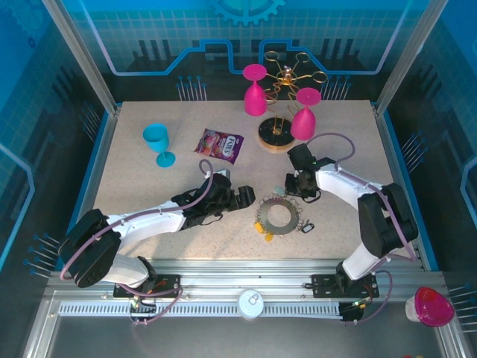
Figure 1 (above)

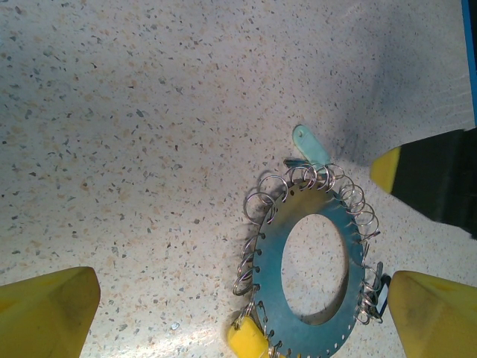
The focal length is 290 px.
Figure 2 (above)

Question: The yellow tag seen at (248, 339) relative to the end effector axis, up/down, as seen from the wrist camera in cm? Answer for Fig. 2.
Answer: Just 10.9 cm down.

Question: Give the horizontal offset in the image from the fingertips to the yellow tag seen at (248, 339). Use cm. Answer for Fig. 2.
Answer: Maybe 0.4 cm to the right.

